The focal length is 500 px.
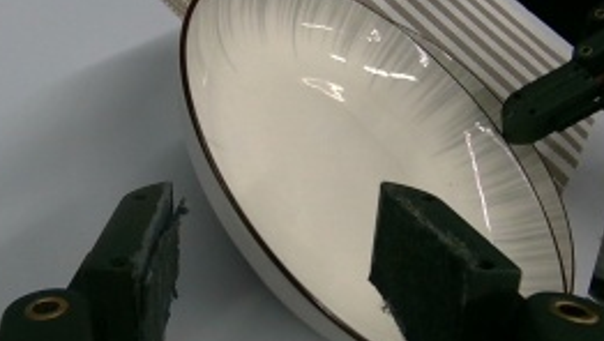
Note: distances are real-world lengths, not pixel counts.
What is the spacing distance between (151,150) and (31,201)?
55 millimetres

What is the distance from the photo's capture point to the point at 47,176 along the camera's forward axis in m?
0.18

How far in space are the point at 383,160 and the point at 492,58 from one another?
0.622 feet

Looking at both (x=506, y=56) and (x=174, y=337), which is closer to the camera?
(x=174, y=337)

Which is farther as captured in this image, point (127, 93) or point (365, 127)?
point (365, 127)

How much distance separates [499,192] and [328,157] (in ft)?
0.28

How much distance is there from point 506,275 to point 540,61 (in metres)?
0.41

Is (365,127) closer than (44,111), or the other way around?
(44,111)

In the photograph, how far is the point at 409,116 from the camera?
0.894ft

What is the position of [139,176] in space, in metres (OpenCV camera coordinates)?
(-0.068, 0.002, 0.203)

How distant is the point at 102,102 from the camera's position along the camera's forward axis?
0.698ft

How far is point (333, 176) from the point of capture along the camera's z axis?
23.3 cm

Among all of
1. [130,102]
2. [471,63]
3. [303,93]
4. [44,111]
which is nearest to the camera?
[44,111]

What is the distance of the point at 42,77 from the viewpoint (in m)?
0.20

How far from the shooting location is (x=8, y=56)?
0.662 feet

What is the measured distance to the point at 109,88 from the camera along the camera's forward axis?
0.717 ft

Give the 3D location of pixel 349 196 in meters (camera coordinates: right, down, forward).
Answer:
(0.021, 0.012, 0.232)

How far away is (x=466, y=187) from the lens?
0.26 m

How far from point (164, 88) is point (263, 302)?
11.1 cm

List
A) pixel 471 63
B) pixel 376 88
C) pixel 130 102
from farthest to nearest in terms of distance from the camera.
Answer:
pixel 471 63 → pixel 376 88 → pixel 130 102

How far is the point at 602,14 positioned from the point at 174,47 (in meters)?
0.21

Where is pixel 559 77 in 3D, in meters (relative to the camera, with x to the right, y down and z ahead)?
(0.120, -0.044, 0.257)

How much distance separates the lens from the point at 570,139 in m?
0.39
